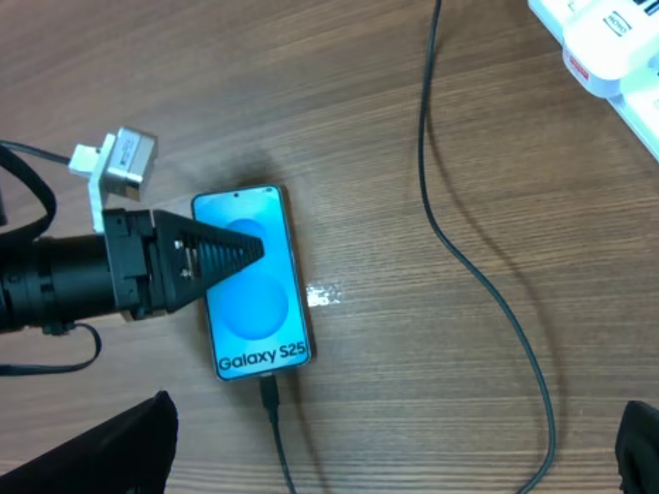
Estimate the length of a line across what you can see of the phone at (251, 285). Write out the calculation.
True size ~ 14.2 cm
Endpoints: (238, 190), (264, 372)
Size in the image = sqrt((264 - 238)**2 + (372 - 190)**2) = 184 px
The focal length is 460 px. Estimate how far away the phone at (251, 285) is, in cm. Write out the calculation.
Distance from the camera = focal length * true size / size in the image = 460 * 14.2 / 184 = 35.5 cm
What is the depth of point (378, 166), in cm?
35.4
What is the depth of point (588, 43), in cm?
26.4
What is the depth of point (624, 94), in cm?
28.2
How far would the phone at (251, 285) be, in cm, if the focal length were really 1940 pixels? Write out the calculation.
Distance from the camera = focal length * true size / size in the image = 1940 * 14.2 / 184 = 149.7 cm
